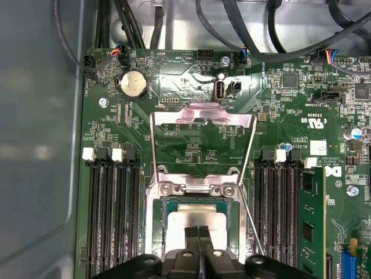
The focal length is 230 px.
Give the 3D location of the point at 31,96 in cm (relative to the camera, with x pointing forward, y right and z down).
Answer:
(12.1, -8.2, -2.4)

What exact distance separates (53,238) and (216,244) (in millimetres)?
109

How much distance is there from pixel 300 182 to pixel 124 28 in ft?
0.616

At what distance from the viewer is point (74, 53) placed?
0.167 meters

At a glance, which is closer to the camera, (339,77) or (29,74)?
(29,74)

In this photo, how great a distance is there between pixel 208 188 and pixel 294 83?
4.19 inches

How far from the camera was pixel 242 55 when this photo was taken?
164 mm

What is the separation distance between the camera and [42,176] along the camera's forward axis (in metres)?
0.134

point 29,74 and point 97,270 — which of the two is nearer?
point 29,74

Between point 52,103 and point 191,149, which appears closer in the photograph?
point 52,103

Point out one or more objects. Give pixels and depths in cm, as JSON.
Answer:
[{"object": "green motherboard", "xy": [191, 148], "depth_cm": 17.7}, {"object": "cpu", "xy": [186, 223], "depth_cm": 16.6}]

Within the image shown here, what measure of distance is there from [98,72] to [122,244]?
134 mm

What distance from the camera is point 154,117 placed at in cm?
13.1

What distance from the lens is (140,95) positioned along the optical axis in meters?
0.173

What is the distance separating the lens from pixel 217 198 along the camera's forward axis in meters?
0.171

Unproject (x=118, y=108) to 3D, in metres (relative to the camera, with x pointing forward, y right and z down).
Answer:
(0.179, -0.051, -0.025)

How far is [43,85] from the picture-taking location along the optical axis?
132 millimetres

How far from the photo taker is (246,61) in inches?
6.69
